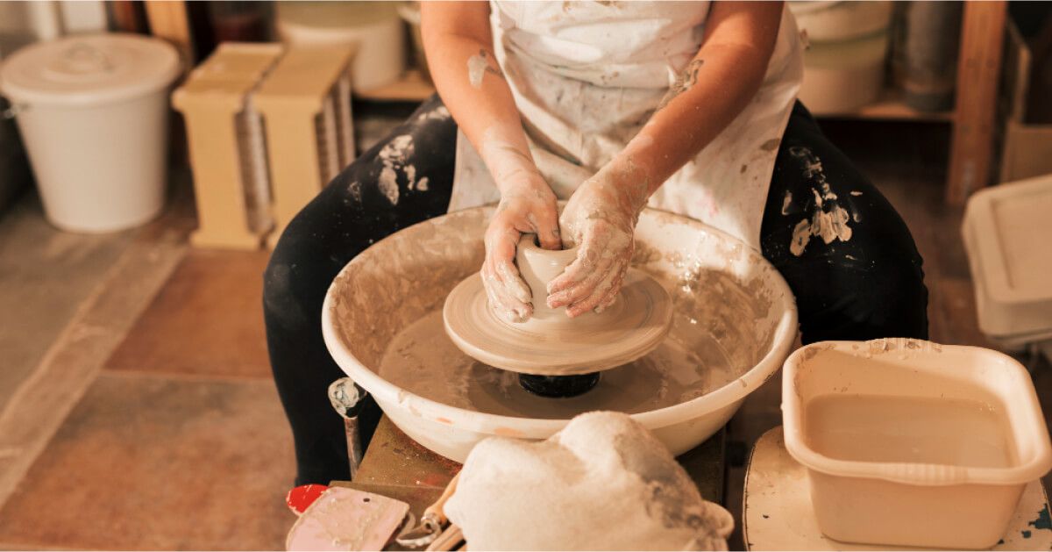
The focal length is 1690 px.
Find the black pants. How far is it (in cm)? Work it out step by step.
Location: (368, 214)
Opposite edges: (263, 293), (905, 230)
Size in the image = √((905 − 263)² + (293 − 230)²) = 645 px
Actual size ≈ 77.2 cm
Distance from the camera = focal length × actual size / size in the image = 1690 × 77.2 / 645 = 202.3 cm
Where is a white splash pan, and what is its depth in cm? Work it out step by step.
Location: (658, 253)
Opposite edges: (322, 325), (793, 316)
Size in the image = √((793 − 322)² + (325 − 316)²) = 471 px
Actual size ≈ 54.9 cm
Distance from the camera = focal length × actual size / size in the image = 1690 × 54.9 / 471 = 197.0 cm
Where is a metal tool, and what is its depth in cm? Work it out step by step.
Location: (349, 414)
Opposite edges: (344, 377), (352, 479)
Size in the image = √((352 − 344)² + (479 − 377)²) = 102 px
Actual size ≈ 11.0 cm
Distance from the camera = focal length × actual size / size in the image = 1690 × 11.0 / 102 = 182.3 cm
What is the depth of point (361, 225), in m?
2.085
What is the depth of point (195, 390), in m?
2.689
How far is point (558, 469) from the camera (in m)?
1.533
